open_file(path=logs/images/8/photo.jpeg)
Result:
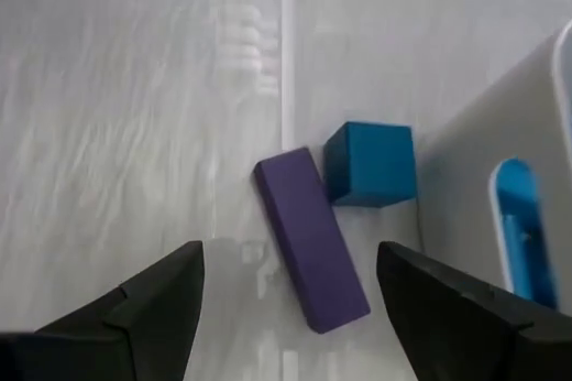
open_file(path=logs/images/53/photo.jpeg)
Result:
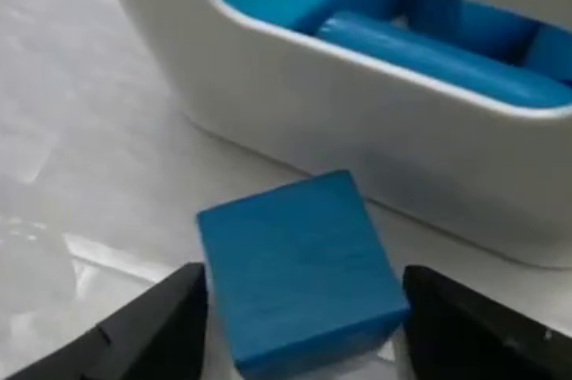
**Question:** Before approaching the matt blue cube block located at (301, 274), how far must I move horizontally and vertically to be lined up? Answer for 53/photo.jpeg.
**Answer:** left by 0.1 inches and up by 0.5 inches

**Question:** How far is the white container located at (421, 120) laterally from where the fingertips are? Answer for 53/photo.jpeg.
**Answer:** right by 0.6 inches

